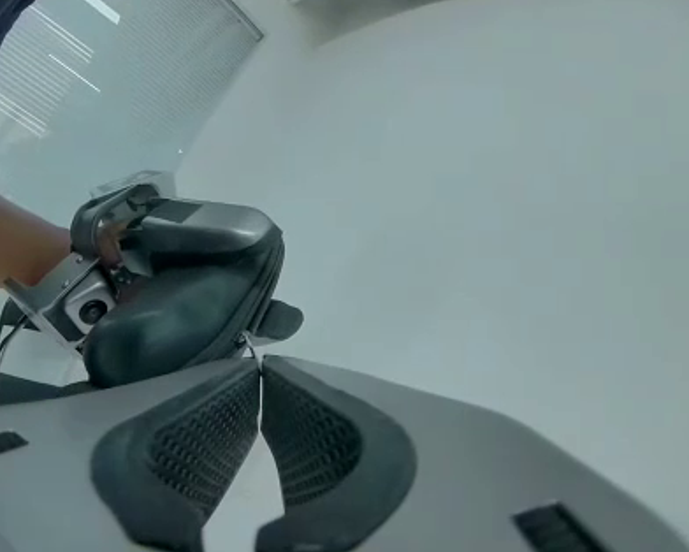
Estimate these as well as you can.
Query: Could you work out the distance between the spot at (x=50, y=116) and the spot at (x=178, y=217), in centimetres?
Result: 120.3 cm.
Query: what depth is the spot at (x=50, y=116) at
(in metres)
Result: 0.489 m.
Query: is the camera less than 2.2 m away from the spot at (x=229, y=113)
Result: Yes.
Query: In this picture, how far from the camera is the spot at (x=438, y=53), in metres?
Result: 0.801 m.
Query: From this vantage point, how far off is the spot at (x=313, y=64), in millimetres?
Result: 1242 mm.
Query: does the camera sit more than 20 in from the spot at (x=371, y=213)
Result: Yes.
